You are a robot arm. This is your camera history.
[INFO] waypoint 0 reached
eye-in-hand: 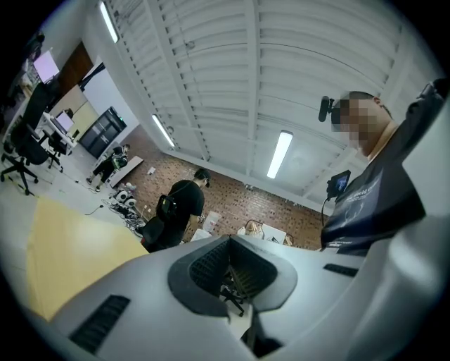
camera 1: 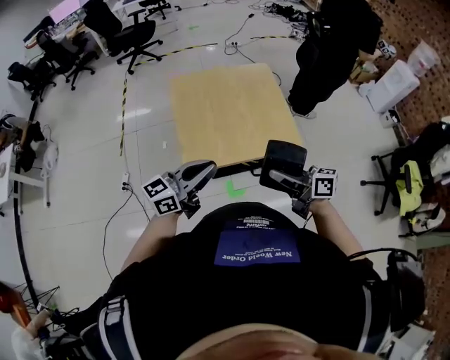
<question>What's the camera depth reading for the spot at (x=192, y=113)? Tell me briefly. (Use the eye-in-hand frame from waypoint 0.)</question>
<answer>It's roughly 2.21 m from the lens.</answer>
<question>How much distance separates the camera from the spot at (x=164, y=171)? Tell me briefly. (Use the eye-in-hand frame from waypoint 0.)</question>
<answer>3.60 m.</answer>
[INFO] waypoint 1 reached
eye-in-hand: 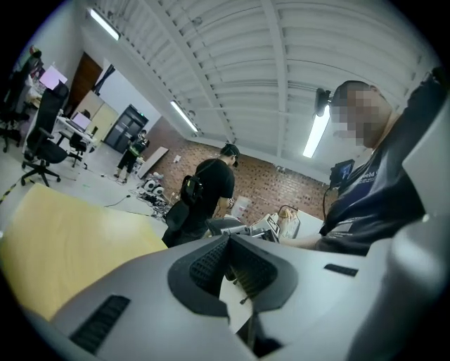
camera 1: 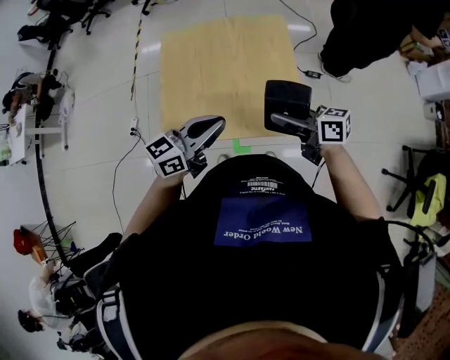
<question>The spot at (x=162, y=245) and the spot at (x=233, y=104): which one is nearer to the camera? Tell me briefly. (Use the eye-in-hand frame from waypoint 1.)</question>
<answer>I'd say the spot at (x=162, y=245).</answer>
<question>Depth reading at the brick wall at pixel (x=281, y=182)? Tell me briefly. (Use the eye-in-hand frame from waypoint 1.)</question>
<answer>The camera is 2.36 m from the brick wall at pixel (x=281, y=182).</answer>
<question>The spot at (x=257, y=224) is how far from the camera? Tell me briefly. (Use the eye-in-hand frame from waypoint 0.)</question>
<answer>Depth: 2.05 m.</answer>
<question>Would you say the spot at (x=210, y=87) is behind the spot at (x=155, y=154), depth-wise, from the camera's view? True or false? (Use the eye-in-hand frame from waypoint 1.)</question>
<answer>false</answer>
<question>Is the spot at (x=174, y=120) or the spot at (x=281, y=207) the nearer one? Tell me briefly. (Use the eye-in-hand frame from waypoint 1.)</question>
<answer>Pretty sure it's the spot at (x=281, y=207).</answer>
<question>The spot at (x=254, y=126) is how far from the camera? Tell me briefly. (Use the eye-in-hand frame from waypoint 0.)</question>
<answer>About 1.72 m.</answer>
